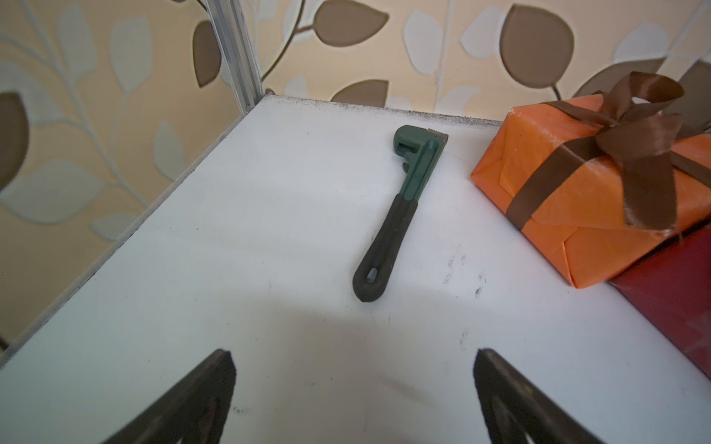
The off-center distance of the green wrench from the gripper centerline is 4.4 centimeters right.
In the photo, the brown bow is found to the right of the gripper.
Measured along the approach axis, the fingertips are short of the brown bow by 9.2 centimeters.
